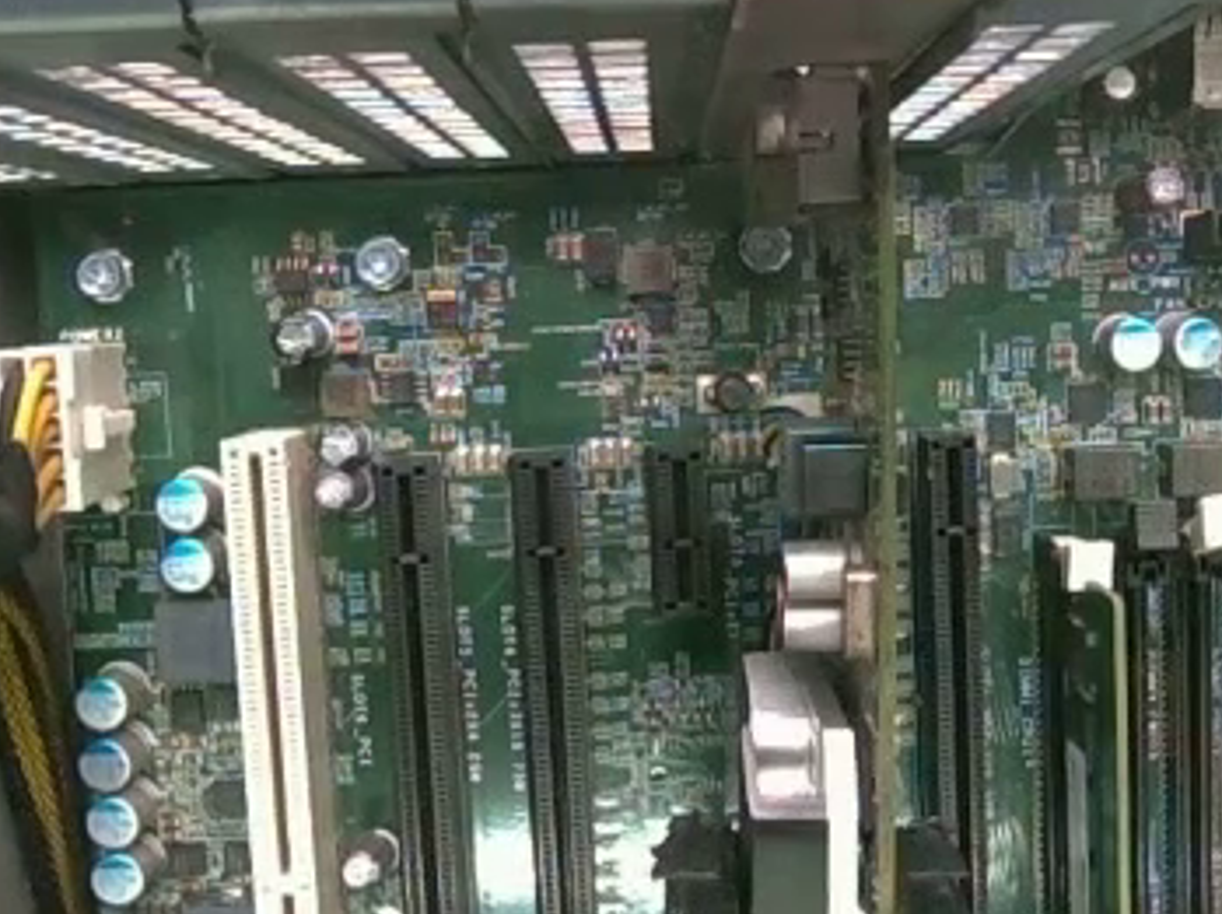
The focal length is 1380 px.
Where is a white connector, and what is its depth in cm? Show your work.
Location: (264, 464)
Endpoints: (241, 722), (328, 716)
Size in the image = sqrt((328 - 241)^2 + (722 - 716)^2) = 87 px
Actual size: about 1.3 cm
Depth = focal length * actual size / size in the image = 1380 * 1.3 / 87 = 20.6 cm
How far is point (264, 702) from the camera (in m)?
0.201
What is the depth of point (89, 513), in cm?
21.1
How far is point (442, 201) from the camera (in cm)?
21.1
